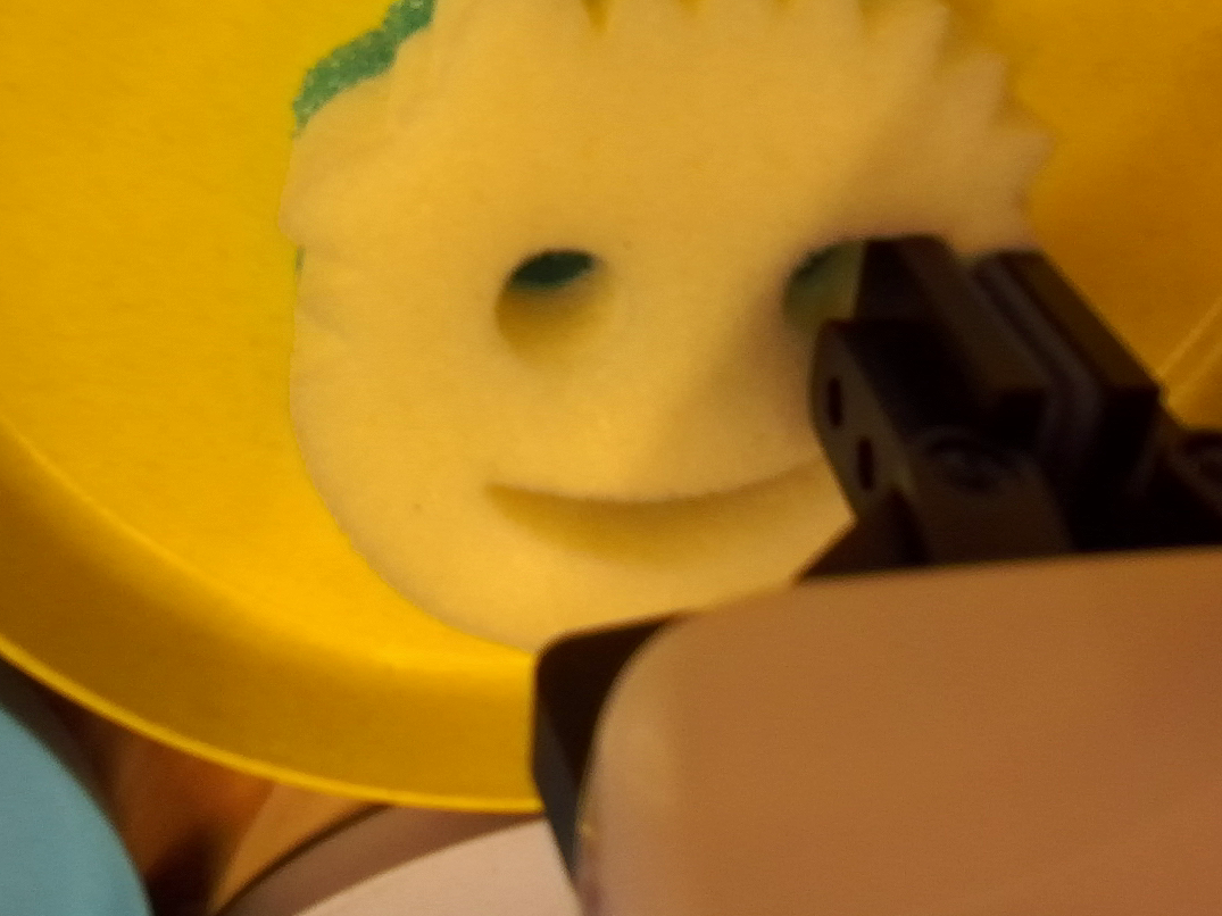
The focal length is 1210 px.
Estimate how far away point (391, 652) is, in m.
0.221
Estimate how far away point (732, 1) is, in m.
0.135
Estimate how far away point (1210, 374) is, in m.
0.208
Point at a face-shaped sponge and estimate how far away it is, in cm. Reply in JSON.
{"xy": [597, 150], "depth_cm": 14.0}
